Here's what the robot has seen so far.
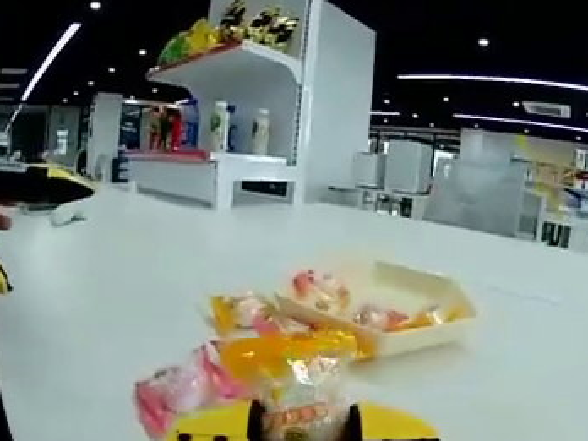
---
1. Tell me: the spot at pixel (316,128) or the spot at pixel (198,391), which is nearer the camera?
spot at pixel (198,391)
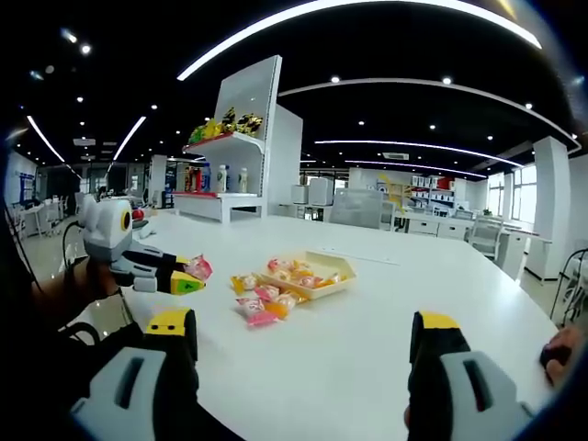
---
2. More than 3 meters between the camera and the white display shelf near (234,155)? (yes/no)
no
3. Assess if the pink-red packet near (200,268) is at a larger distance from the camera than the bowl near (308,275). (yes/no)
no
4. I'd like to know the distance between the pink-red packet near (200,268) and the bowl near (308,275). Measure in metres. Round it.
0.2
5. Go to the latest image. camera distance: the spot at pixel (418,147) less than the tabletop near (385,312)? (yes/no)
no
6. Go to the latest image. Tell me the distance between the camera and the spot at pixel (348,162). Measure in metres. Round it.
5.3
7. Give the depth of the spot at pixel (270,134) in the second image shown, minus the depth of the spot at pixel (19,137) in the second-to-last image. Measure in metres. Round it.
-3.8
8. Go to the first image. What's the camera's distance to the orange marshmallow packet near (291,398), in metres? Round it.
0.1
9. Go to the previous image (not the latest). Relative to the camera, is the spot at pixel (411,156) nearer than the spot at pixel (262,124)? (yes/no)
no
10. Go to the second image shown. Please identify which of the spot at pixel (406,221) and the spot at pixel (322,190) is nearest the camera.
spot at pixel (406,221)
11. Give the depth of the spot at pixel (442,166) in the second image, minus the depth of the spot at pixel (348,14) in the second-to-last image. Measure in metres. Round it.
1.4
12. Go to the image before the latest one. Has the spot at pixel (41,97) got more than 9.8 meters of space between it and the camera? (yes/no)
no
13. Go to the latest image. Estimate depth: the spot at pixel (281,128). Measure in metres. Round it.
3.2
